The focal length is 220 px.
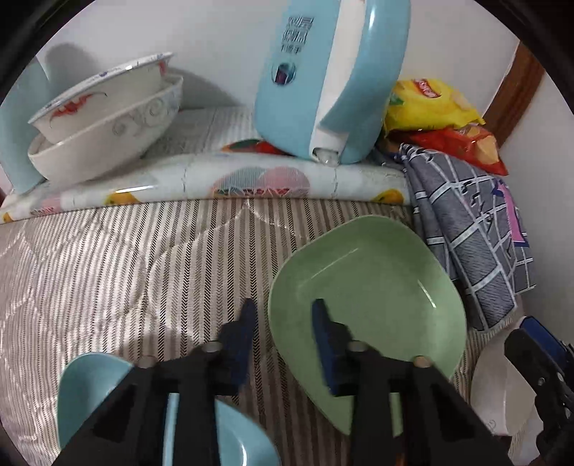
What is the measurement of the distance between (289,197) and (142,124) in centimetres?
14.2

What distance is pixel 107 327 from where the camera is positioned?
0.371 feet

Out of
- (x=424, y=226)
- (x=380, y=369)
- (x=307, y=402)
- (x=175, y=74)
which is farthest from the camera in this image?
(x=175, y=74)

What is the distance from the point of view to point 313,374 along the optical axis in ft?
0.385

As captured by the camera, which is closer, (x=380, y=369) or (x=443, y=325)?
(x=380, y=369)

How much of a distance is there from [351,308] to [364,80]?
148 millimetres

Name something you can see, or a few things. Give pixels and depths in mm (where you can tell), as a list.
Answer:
- green plate (370, 290): 155 mm
- blue kettle (330, 75): 124 mm
- rolled mat (215, 183): 158 mm
- blue plate (93, 380)

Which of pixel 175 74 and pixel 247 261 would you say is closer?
pixel 247 261

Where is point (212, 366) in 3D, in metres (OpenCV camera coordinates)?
(-0.026, 0.044, 0.071)

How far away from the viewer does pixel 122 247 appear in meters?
0.144

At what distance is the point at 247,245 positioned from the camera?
0.531 feet

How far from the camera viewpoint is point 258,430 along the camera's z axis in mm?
76

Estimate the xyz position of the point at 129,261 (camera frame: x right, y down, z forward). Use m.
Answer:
(-0.117, 0.010, 0.139)

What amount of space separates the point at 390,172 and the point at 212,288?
7.44 inches

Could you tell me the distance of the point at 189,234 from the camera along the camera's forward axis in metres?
0.158

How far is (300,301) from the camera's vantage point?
13.9 centimetres

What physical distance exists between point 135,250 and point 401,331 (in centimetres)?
21.6

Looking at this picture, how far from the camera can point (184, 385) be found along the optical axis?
2.22 inches
